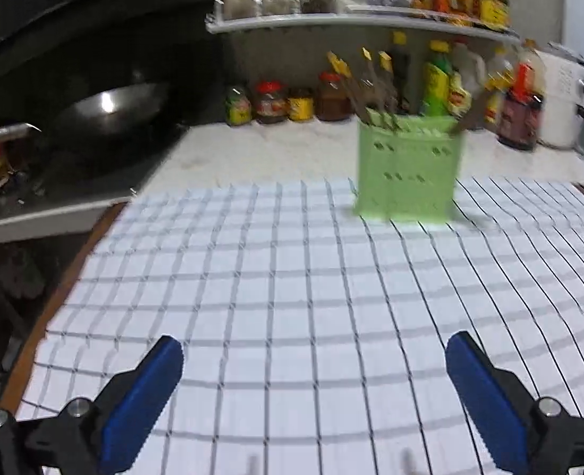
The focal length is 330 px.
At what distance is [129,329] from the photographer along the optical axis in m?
0.303

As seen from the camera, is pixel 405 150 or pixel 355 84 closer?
pixel 355 84

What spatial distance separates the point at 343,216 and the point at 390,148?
0.387 ft

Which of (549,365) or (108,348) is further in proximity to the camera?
(108,348)

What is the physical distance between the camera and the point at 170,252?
15.94 inches

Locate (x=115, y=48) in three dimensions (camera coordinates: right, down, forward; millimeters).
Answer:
(-506, -534, 714)

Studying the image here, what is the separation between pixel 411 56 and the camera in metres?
0.752

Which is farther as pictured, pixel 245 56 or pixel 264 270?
pixel 245 56

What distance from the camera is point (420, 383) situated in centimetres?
23.9

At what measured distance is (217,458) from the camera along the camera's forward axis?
0.199 meters

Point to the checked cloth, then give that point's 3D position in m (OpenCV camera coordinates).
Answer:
(315, 294), at (0.024, 0.059, 0.335)

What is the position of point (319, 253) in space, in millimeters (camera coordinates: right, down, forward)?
(32, 19, 387)

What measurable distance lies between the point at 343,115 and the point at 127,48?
2.101 feet

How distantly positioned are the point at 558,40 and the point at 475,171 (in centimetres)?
74.4

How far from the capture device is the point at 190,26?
0.705m

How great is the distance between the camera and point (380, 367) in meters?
0.256

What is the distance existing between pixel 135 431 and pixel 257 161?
0.607 m

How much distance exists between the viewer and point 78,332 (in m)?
0.297
